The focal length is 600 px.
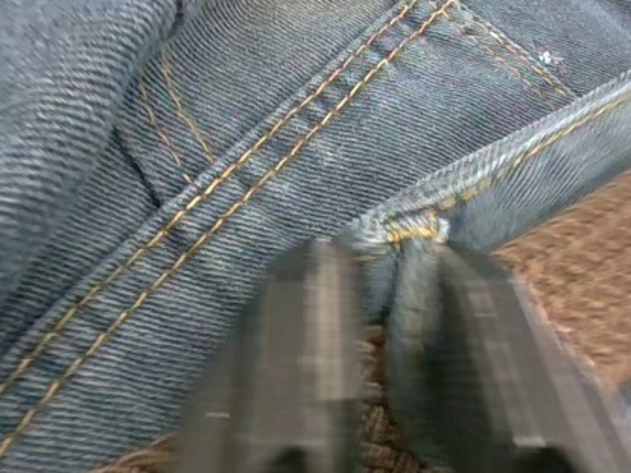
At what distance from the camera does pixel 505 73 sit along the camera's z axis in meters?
0.129

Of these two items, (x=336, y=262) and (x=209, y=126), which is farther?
(x=209, y=126)

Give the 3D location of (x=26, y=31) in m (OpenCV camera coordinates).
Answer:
(-0.040, -0.029, 0.083)

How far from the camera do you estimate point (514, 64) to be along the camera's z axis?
0.131 metres

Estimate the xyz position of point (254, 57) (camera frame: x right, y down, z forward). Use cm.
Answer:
(-1.2, -3.5, 11.4)

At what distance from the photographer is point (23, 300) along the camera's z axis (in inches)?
3.45

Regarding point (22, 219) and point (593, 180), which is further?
point (593, 180)

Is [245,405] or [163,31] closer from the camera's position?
[245,405]

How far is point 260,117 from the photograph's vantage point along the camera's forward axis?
11.0 centimetres

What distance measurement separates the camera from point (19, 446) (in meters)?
0.082

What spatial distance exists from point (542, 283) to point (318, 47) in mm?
64

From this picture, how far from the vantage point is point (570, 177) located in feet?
0.341

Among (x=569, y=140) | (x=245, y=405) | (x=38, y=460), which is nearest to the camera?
(x=245, y=405)

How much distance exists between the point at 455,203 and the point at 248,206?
3.5 centimetres

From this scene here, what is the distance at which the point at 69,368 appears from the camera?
0.086 metres

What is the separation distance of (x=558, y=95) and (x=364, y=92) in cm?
4.8

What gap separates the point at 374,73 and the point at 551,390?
3.06 inches

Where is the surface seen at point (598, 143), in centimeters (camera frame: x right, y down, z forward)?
(5.2, -1.7, 10.6)

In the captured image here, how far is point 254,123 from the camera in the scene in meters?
0.109

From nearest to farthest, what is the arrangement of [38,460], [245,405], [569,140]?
[245,405], [38,460], [569,140]

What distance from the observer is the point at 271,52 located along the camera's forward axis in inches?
4.55

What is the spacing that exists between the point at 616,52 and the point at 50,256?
0.134 m

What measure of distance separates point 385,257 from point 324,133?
36mm
